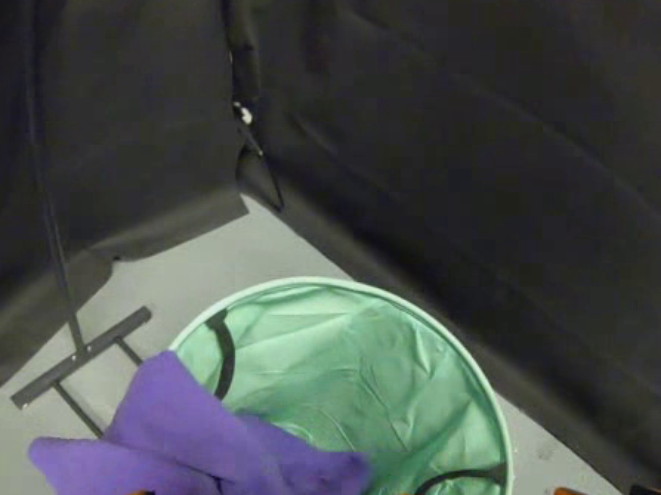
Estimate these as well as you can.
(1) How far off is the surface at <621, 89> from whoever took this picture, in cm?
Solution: 54 cm.
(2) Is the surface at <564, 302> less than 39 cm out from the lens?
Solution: No.
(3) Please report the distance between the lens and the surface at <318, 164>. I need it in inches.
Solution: 36 in.
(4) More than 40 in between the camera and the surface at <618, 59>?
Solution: No.
